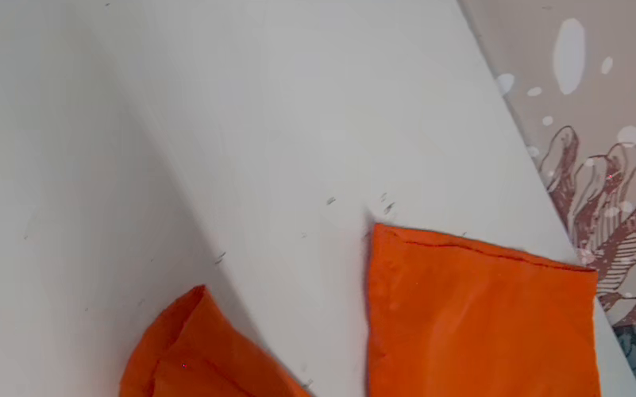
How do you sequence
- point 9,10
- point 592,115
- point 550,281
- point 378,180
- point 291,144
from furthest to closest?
1. point 592,115
2. point 550,281
3. point 378,180
4. point 291,144
5. point 9,10

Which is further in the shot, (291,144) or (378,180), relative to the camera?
(378,180)

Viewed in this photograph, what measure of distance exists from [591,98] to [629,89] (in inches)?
1.16

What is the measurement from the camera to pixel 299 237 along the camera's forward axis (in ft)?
1.237

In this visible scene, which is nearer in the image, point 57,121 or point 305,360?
point 57,121

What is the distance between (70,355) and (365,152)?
10.66 inches

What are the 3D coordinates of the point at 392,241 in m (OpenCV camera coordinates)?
(0.051, 0.032, 0.429)

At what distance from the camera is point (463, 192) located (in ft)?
1.694

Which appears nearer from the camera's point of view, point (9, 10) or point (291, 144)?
point (9, 10)

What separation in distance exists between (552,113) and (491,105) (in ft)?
0.274

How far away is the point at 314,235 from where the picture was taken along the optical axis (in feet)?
1.267

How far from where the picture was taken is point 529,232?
571mm

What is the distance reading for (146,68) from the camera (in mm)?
324

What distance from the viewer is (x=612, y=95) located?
59.3 cm

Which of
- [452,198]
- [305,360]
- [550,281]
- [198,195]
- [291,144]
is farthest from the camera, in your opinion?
[550,281]

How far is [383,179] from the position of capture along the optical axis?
450 millimetres

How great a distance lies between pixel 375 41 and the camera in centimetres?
48.2

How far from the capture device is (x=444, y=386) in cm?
43.1

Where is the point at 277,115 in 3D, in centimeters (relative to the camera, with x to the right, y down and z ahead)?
(-3.2, -5.4, 38.9)

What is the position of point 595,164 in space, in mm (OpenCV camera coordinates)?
(266, -28, 624)

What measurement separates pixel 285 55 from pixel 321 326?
0.185 m

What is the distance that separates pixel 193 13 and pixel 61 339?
0.715ft

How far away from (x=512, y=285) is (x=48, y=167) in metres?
0.407
